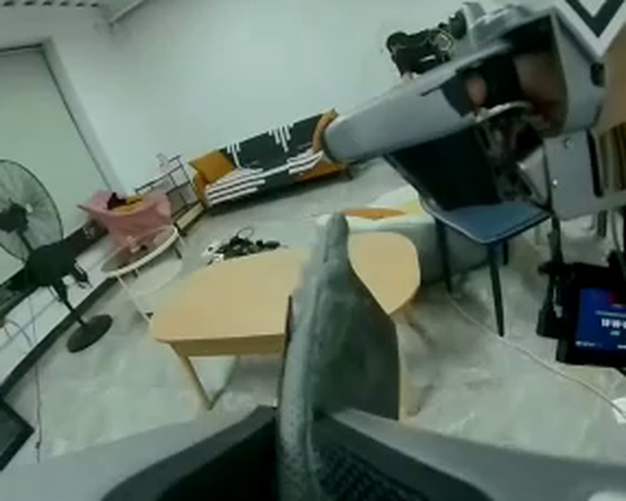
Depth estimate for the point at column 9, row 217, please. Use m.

Around 1.74 metres.

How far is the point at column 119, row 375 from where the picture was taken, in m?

Maybe 1.69 metres.

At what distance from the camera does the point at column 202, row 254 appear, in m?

2.85 metres.

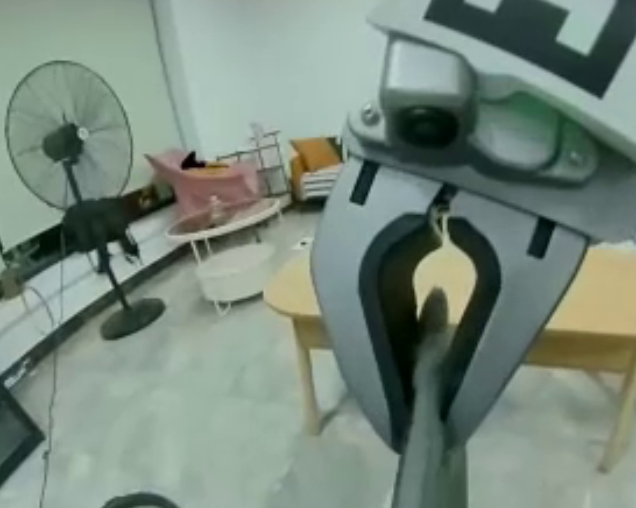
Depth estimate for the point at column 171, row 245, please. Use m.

Around 2.97 metres.

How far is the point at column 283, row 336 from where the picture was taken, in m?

Maybe 1.55 metres.

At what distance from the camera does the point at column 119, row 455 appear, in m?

1.06 metres.

